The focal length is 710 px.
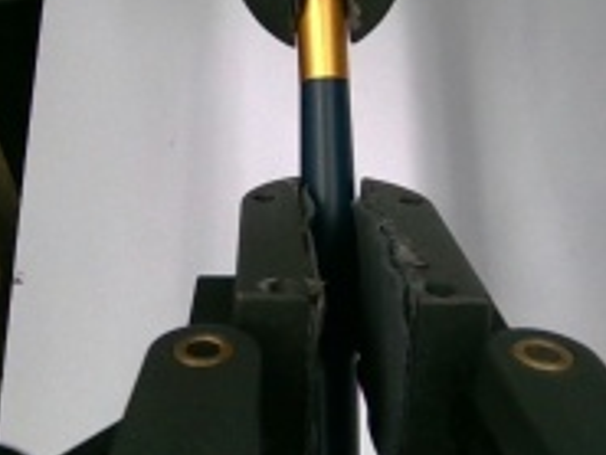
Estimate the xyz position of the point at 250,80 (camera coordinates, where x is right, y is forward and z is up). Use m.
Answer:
(-0.016, 0.210, 0.044)

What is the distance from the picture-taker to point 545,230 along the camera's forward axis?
189mm

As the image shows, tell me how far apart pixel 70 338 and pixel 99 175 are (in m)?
0.05

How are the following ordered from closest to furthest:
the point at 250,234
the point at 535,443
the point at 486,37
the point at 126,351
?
the point at 535,443 < the point at 250,234 < the point at 126,351 < the point at 486,37

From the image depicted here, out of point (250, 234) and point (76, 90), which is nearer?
point (250, 234)

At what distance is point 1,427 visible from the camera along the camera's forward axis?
0.18 metres

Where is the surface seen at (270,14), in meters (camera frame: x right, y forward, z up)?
(-0.005, 0.103, 0.031)

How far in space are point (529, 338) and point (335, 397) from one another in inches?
1.13

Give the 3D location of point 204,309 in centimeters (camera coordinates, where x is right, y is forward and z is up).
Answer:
(-1.0, 7.4, -0.8)

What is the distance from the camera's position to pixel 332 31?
0.322 feet

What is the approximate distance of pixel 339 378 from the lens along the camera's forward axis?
3.35 inches

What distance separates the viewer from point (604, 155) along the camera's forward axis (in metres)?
0.19

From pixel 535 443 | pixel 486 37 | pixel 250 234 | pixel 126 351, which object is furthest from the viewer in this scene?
pixel 486 37

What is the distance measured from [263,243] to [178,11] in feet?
0.54

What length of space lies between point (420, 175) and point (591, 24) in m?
0.07

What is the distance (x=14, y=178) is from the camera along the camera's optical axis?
348 mm

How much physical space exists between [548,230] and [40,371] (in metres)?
0.14

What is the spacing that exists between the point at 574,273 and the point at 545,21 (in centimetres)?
7.6

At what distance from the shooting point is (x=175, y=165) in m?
0.20

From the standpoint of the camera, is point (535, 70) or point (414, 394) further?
point (535, 70)

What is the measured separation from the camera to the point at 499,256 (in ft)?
0.61

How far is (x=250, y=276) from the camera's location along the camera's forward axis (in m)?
0.07
